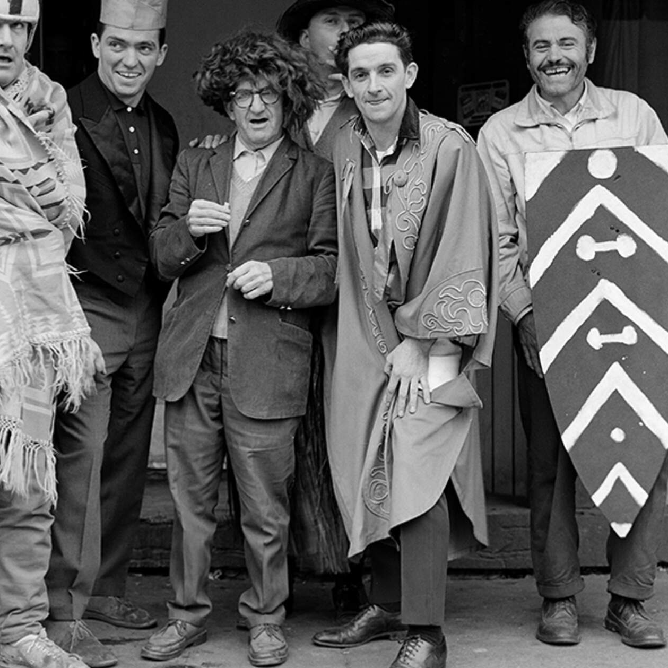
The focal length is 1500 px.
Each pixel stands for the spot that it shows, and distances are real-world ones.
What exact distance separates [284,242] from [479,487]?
93 cm

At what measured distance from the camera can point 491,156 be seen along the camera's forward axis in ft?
15.6

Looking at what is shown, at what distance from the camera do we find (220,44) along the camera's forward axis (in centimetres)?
436

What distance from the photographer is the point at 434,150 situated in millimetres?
4341

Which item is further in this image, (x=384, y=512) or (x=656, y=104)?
(x=656, y=104)

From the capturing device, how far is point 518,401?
570 cm

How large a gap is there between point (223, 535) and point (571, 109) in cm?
198

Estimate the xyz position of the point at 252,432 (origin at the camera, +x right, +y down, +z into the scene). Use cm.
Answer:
(-24, 29, 442)

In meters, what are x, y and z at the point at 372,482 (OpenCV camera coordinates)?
(0.11, 0.43, 4.39)

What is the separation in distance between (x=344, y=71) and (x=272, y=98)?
0.75 ft

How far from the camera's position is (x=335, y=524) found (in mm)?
4675

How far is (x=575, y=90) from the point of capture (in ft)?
15.5

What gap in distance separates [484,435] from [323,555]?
1.32m

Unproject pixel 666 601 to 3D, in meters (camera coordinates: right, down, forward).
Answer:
(1.13, 0.91, 5.12)

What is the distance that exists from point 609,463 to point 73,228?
1.73 m

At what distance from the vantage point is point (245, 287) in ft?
14.1

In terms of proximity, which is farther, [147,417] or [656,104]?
[656,104]

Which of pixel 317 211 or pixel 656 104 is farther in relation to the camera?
pixel 656 104

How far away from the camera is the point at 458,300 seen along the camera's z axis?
4.24 meters

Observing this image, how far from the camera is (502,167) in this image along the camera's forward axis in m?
4.73

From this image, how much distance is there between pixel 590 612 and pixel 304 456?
45.0 inches
